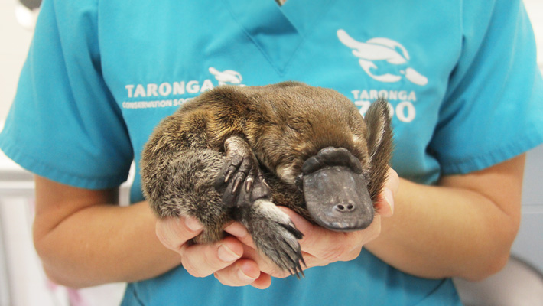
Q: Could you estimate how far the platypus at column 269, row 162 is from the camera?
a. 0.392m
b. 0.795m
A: a
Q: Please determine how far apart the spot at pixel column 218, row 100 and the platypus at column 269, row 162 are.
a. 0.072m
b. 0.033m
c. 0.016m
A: a
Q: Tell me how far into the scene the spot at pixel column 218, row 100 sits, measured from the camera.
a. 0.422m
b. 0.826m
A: a
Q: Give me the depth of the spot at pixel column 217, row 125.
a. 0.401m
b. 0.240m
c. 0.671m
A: a
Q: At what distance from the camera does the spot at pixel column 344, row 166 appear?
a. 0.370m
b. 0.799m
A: a
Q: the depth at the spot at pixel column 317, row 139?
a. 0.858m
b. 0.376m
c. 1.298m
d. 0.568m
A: b
